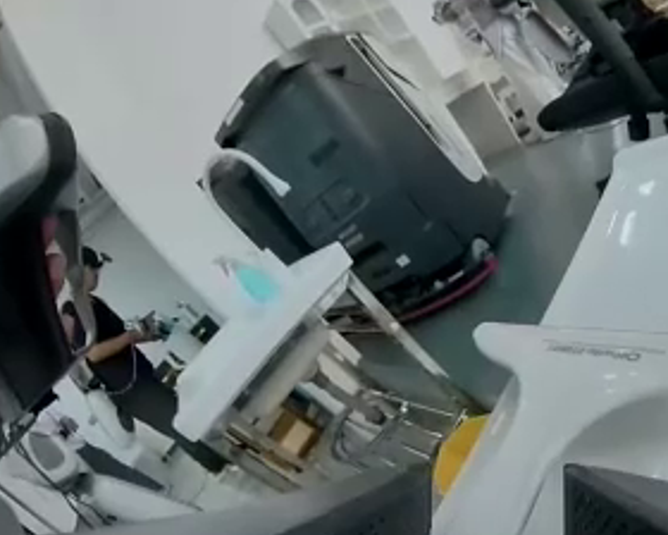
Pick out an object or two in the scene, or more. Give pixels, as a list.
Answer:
- squeegee (535, 407)

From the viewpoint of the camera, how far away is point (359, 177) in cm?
120.8

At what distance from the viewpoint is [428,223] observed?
1.203 meters

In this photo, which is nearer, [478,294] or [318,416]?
[478,294]

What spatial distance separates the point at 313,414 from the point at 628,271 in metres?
1.937

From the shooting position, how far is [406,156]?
1.207 m

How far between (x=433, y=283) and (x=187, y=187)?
1187 mm

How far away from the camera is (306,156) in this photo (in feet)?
4.110

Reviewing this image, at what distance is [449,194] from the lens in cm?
124.9

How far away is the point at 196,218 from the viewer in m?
1.693

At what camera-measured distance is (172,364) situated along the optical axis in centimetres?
227.2

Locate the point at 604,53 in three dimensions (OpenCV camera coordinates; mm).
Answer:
(484, -451, 523)

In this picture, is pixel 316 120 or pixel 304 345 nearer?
pixel 304 345

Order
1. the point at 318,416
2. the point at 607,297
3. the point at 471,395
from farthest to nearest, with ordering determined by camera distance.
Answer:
1. the point at 318,416
2. the point at 471,395
3. the point at 607,297

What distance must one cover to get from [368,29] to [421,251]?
7.134 feet

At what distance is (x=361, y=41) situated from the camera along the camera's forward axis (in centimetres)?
126.2

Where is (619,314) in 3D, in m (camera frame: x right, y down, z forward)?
(0.135, 0.022, 0.136)

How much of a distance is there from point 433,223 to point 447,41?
2.570 meters
